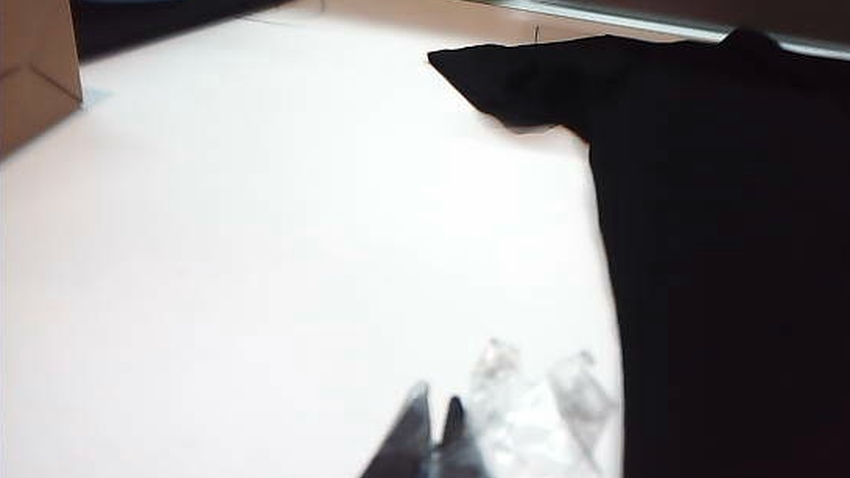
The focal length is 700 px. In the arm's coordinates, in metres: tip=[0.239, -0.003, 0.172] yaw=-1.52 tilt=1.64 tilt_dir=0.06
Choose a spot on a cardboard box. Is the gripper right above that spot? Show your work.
Cardboard box: at (31, 50)
Spot straight below the gripper: below the picture
Error right in the picture ≈ -0.252 m
Error up in the picture ≈ 0.315 m
Picture right, in the arm's axes = (cos(yaw), sin(yaw)) = (cos(-1.52), sin(-1.52)) = (0.051, -0.999)
Picture up, in the arm's axes = (-sin(yaw), cos(yaw)) = (0.999, 0.051)
Move = error right · picture right + error up · picture up = -0.252 · (0.051, -0.999) + 0.315 · (0.999, 0.051) = (0.302, 0.268) m
Target = tip + move = (0.239, -0.003) + (0.302, 0.268) = (0.541, 0.265) m
Distance to move = √(0.302² + 0.268²) = 0.404 m
Lined up (within 0.02 m)? 0.404 ≥ 0.02, so no
